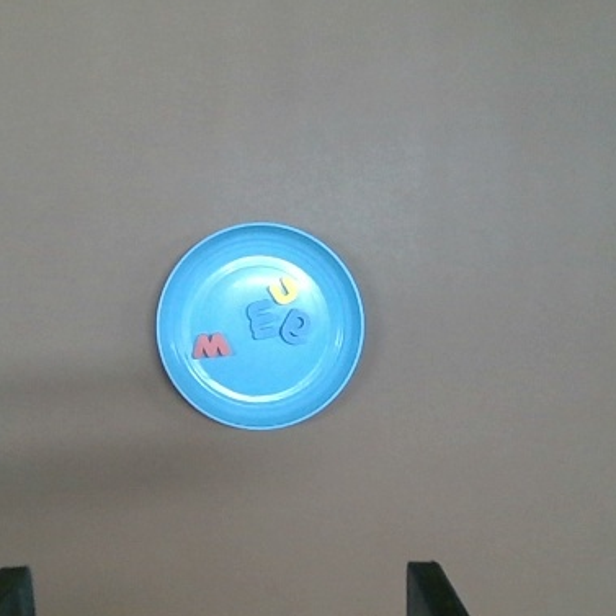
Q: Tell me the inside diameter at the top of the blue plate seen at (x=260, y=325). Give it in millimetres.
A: 183 mm
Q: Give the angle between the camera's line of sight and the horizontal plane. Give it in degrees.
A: 82°
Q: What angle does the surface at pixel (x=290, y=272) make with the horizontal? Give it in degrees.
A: 2°
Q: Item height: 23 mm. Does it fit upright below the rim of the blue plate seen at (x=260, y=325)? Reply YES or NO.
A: NO
